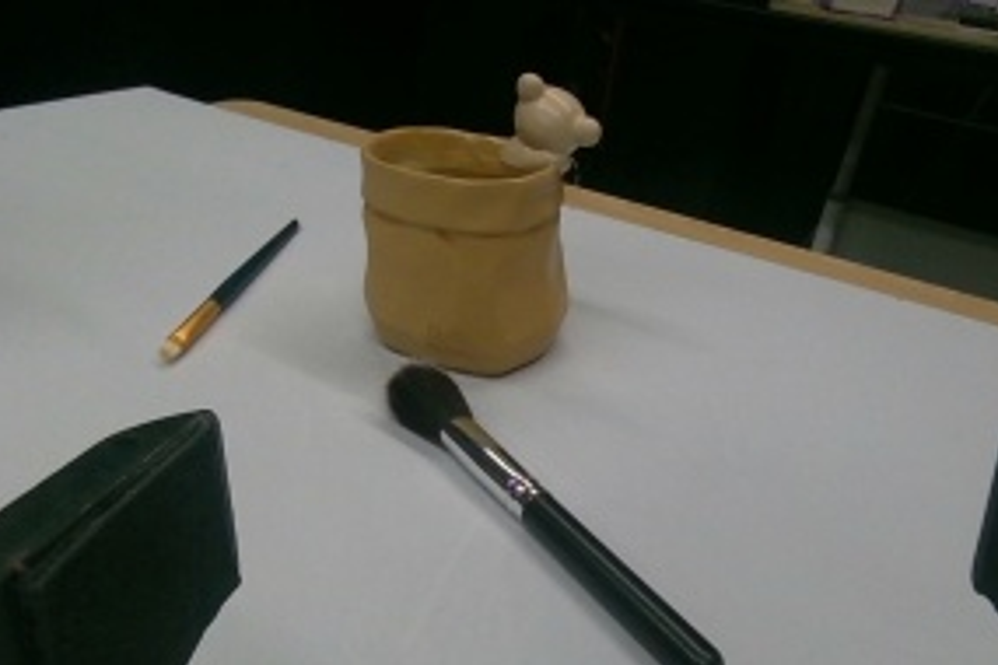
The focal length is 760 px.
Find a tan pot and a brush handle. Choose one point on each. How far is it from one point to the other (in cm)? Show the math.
Tan pot: pixel (467, 285), depth ≈ 28.1 cm
Brush handle: pixel (684, 652), depth ≈ 18.6 cm
Difference in the image plane ≈ 12.4 cm
Depth difference = 28.1 - 18.6 = 9.5 cm
Distance = √(difference in the image plane² + depth difference²) = √(12.4² + 9.5²) = 15.6 cm
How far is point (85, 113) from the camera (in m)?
0.549
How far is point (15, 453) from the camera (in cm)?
24.3
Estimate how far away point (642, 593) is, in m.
0.199
